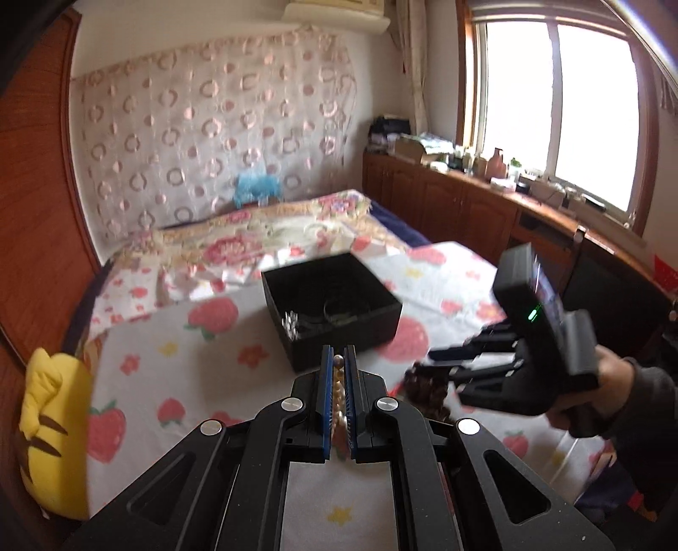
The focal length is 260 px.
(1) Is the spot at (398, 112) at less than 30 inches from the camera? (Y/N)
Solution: N
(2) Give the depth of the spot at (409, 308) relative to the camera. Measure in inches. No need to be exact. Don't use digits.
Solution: fourteen inches
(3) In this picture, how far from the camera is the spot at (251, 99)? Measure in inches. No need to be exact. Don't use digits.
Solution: fifty-nine inches
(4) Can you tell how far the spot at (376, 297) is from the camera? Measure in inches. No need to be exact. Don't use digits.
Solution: twelve inches
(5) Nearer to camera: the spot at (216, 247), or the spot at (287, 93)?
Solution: the spot at (216, 247)
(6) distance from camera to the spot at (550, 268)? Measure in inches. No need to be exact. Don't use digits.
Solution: forty inches
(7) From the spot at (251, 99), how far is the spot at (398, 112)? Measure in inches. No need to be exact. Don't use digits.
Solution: fifty-two inches
